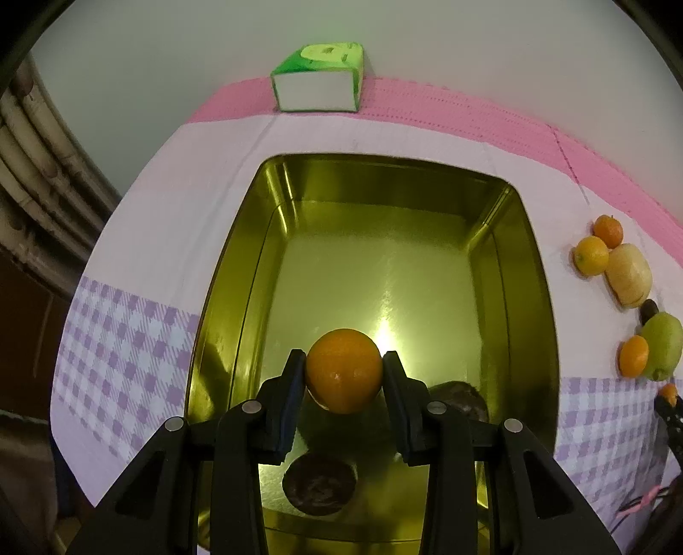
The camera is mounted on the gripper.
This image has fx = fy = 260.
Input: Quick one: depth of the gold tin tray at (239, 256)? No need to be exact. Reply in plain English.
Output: It's 14 cm away.
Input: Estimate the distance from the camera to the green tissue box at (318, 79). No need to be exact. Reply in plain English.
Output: About 21 cm.
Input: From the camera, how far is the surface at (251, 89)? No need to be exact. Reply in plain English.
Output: The camera is 30 cm from the surface at (251, 89).
